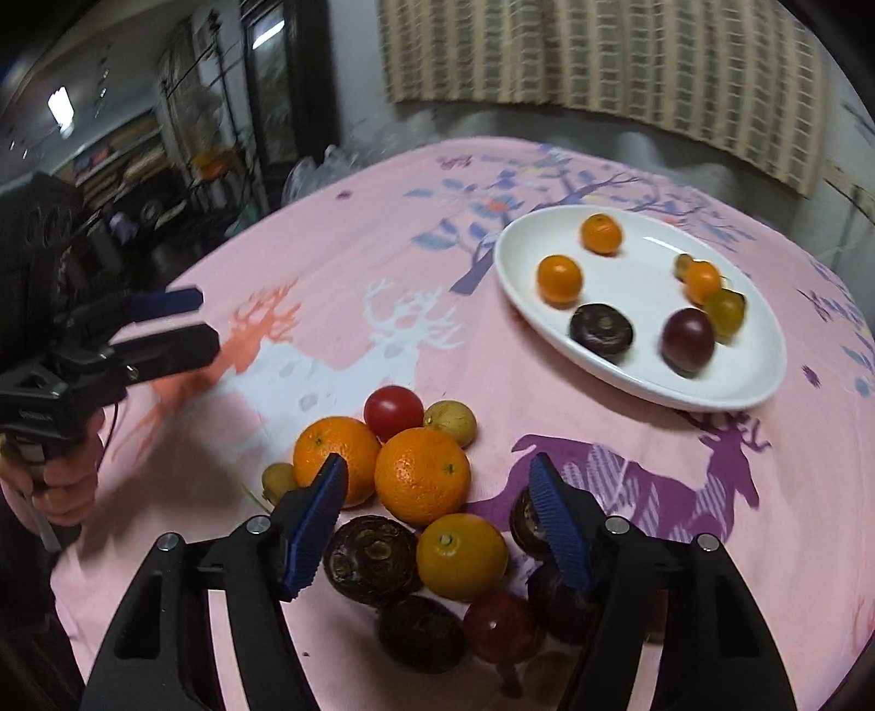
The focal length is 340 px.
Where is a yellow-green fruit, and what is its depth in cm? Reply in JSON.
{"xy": [454, 418], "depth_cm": 16.5}
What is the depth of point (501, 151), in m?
0.514
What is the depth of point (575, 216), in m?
0.294
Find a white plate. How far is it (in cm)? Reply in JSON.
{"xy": [526, 245], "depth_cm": 27.1}
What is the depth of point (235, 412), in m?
0.200
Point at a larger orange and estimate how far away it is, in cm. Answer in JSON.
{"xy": [424, 472], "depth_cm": 13.3}
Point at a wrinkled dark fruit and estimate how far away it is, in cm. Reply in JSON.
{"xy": [420, 633], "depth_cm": 9.9}
